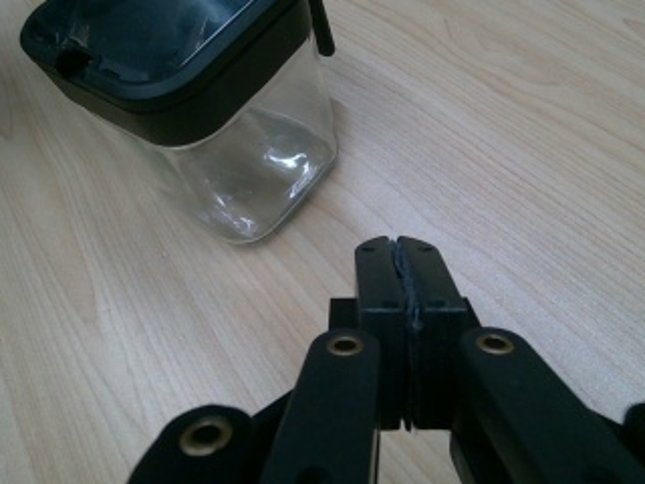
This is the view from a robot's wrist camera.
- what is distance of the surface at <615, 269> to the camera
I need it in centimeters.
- about 15.8 cm
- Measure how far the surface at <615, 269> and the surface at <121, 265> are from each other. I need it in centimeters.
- about 20.6 cm
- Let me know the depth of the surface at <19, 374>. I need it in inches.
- about 7.3 in
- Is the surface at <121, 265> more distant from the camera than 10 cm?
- yes
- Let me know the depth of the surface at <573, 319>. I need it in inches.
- about 6.0 in
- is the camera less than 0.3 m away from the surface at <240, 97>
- yes
